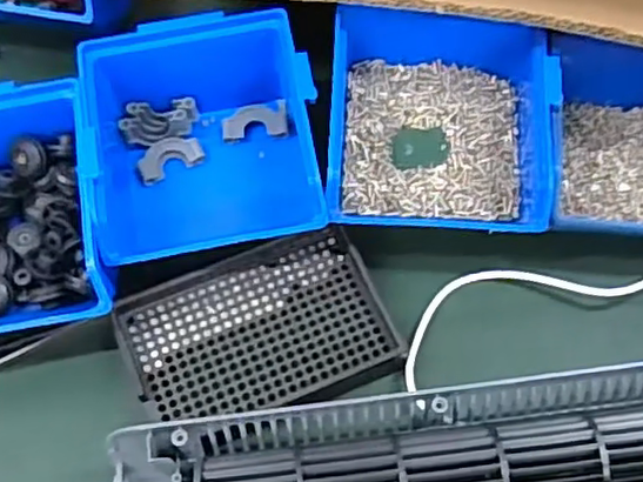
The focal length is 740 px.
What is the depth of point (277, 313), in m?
0.389
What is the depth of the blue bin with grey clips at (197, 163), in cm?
41.3
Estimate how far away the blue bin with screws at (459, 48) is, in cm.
41.2
